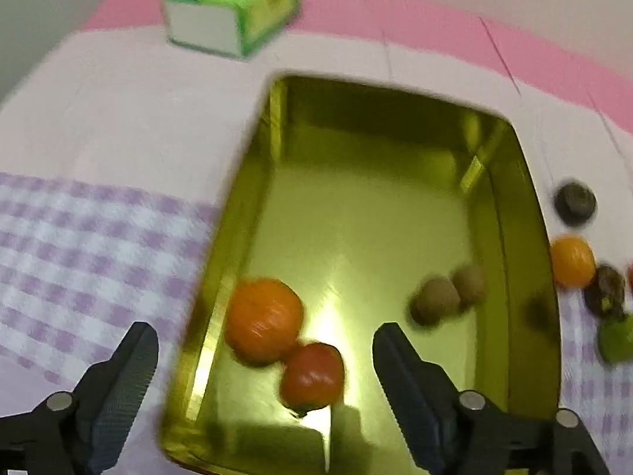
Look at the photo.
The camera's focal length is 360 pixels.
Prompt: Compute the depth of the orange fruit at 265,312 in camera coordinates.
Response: About 16.2 centimetres.

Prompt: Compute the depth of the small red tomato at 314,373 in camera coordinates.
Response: About 15.1 centimetres.

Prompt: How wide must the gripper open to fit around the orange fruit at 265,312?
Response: About 3.4 centimetres.

